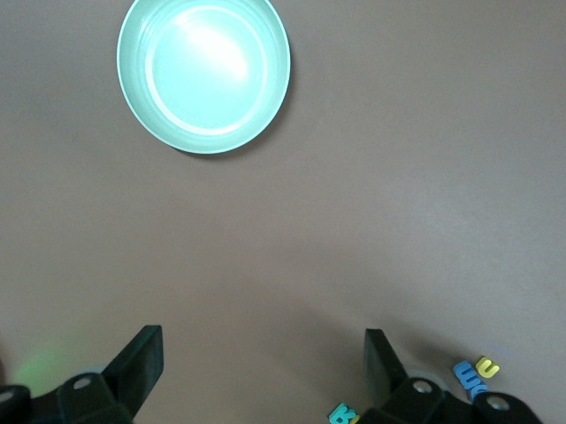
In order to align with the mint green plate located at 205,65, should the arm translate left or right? left
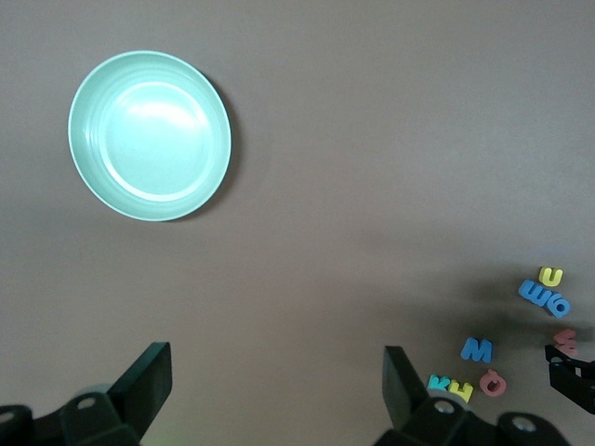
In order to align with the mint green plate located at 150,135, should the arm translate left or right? left
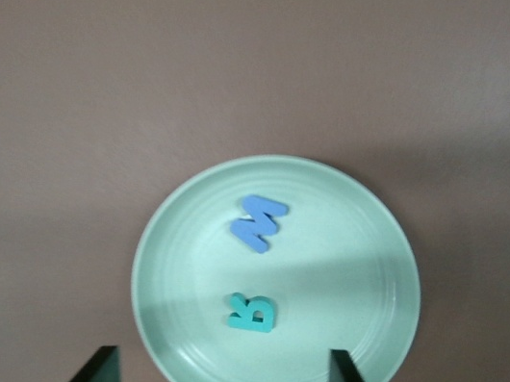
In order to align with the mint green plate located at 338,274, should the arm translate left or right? right
